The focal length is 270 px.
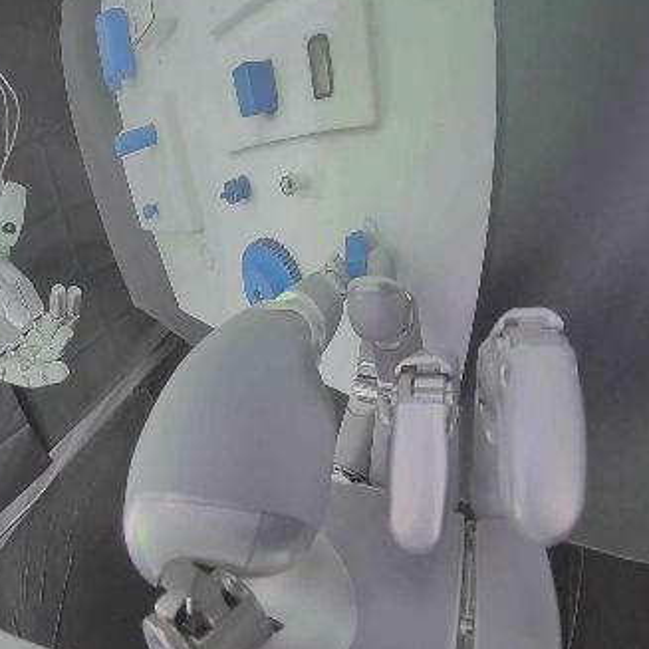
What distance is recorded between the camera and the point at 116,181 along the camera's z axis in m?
0.351

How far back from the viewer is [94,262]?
881mm

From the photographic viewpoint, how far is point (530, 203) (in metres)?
0.091

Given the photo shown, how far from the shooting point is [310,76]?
4.33 inches

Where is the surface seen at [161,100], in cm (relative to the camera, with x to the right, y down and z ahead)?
(-13.6, -15.1, 17.3)

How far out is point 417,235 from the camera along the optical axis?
12.7 cm

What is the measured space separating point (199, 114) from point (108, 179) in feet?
1.219

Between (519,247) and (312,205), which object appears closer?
(519,247)

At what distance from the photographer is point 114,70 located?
17.3 cm

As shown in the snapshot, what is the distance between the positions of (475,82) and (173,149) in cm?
22.5

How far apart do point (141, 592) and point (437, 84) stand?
2.986 ft

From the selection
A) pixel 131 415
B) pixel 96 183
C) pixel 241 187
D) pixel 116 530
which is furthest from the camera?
pixel 131 415

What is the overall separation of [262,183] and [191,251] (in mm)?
152

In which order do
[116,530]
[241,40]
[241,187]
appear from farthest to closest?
[116,530]
[241,187]
[241,40]

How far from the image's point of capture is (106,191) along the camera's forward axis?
1.340 feet

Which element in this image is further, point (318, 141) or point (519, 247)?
point (318, 141)

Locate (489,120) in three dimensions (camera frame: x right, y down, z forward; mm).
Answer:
(65, -65, 84)

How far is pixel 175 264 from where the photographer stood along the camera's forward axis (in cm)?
32.5

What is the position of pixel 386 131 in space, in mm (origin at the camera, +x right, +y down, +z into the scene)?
(29, -72, 112)

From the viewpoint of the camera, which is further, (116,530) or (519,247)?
(116,530)

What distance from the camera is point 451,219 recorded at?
0.371 ft

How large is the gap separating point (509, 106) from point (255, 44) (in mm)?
130

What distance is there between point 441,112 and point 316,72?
0.060m
